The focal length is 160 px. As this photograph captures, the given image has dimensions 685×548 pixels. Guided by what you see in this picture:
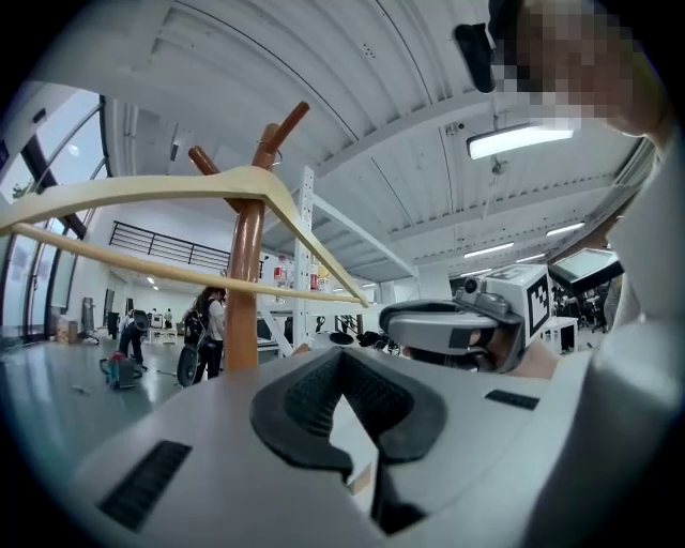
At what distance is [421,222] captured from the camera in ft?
9.328

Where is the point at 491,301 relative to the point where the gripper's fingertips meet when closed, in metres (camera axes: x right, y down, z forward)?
(0.144, -0.024, 0.019)

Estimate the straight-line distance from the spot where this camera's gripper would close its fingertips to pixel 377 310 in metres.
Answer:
0.744

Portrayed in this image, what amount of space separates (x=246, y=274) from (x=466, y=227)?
4.038 metres

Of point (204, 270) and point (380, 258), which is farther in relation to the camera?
point (204, 270)

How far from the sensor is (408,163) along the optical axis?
1.583m

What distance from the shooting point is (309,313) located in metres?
0.459

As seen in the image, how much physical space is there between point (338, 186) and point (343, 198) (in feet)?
0.816

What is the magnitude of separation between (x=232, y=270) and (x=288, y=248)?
91.8 centimetres

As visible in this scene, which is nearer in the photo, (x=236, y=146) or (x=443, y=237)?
(x=236, y=146)

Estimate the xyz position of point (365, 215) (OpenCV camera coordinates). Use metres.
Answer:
(0.387, -0.962, 2.630)

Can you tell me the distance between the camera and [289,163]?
1540 millimetres

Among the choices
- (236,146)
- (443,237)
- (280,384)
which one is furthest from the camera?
(443,237)

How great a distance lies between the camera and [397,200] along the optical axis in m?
2.245

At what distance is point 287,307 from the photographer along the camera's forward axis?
0.564 m

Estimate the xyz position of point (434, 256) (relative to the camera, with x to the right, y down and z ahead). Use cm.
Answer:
(271.8, -48.0, 442.4)

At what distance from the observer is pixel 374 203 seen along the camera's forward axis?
2328 millimetres

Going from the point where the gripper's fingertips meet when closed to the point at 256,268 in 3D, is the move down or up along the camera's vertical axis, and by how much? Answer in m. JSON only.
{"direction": "up", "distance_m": 0.058}

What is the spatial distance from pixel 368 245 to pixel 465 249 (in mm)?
4395

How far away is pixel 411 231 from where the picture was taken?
297.1 centimetres

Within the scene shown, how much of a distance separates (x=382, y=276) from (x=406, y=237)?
1287mm

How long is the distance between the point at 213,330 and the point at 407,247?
413.5 cm

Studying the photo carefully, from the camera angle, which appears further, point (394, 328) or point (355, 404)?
point (394, 328)

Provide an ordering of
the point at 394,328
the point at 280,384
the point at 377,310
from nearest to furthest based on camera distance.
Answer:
the point at 280,384 → the point at 394,328 → the point at 377,310

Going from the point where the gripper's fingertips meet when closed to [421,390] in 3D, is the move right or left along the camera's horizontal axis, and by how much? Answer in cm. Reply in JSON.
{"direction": "right", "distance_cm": 2.5}

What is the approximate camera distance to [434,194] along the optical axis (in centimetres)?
207.6

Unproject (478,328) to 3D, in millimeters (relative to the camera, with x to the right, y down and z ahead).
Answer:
(121, 50, 115)
